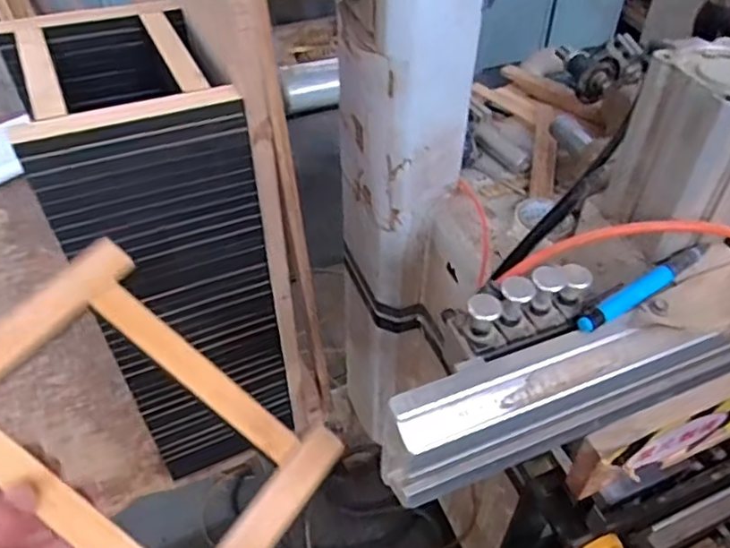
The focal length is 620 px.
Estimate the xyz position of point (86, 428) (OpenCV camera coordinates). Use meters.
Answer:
(-0.427, 0.237, 0.984)

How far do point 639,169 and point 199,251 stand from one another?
0.453 m

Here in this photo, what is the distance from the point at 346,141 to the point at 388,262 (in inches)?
9.34

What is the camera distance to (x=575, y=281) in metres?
0.373

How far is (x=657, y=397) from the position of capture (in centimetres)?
41.7

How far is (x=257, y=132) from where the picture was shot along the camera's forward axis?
1.906ft

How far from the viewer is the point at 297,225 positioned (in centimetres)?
70.3

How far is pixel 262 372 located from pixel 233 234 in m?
0.261

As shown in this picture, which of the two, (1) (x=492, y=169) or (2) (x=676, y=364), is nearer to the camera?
(2) (x=676, y=364)

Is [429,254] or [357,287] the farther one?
[357,287]

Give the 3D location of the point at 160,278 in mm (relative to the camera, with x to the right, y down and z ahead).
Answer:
(-221, 5, 690)

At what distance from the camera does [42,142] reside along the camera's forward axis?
52.1 cm

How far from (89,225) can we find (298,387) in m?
0.404

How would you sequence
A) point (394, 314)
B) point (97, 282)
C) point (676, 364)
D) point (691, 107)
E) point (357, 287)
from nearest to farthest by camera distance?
point (691, 107), point (676, 364), point (97, 282), point (394, 314), point (357, 287)

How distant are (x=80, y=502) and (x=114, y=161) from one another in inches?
11.50

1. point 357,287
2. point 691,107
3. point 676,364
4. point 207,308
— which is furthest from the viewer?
point 357,287

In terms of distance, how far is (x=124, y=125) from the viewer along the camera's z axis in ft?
1.796

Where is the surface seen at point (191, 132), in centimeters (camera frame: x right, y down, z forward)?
(-15.5, -12.8, 57.1)

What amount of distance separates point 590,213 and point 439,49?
1.572 feet

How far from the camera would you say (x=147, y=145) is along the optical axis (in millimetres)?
566

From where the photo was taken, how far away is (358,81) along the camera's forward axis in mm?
987

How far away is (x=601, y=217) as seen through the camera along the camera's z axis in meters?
0.455

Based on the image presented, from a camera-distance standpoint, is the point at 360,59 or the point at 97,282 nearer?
the point at 97,282
